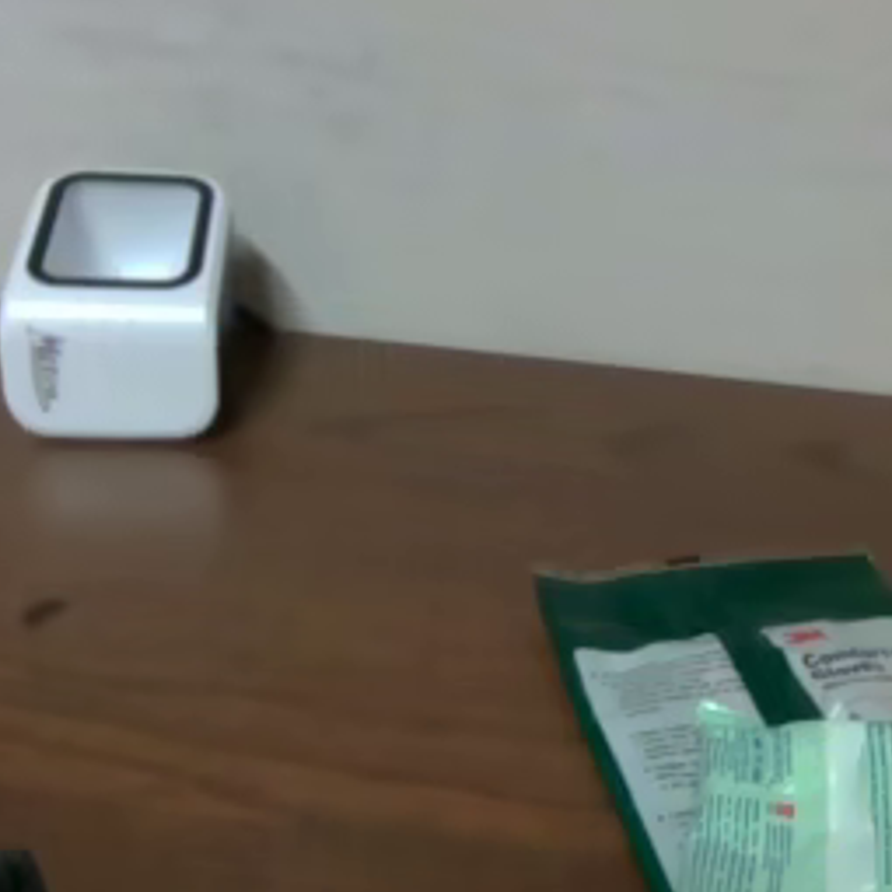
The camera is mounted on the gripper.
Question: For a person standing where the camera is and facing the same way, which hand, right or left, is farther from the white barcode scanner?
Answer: right

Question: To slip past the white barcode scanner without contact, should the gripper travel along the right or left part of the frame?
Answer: right

